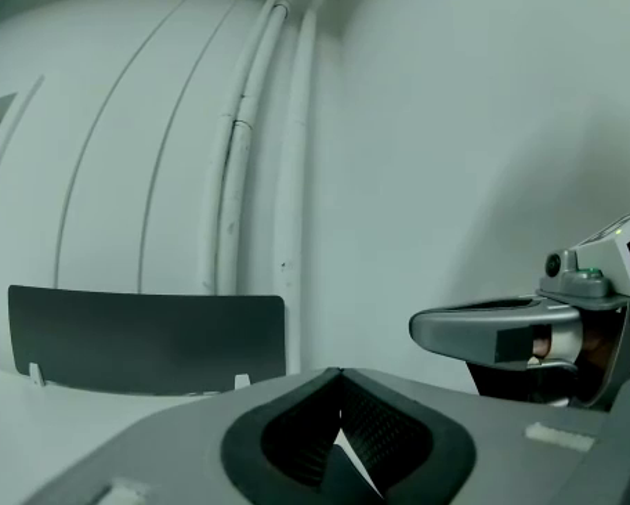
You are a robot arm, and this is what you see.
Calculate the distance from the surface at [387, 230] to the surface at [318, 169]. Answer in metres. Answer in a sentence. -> The distance from the surface at [387, 230] to the surface at [318, 169] is 0.46 m.
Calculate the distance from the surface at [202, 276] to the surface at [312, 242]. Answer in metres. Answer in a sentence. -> The distance from the surface at [202, 276] to the surface at [312, 242] is 0.43 m.
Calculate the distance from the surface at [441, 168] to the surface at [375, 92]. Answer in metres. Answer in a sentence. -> The distance from the surface at [441, 168] to the surface at [375, 92] is 0.56 m.
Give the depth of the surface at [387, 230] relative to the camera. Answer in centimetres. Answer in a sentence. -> From the viewpoint of this photo, the surface at [387, 230] is 62 cm away.
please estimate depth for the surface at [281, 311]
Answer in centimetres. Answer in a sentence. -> The camera sees the surface at [281, 311] at a depth of 58 cm.
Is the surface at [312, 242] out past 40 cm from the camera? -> yes
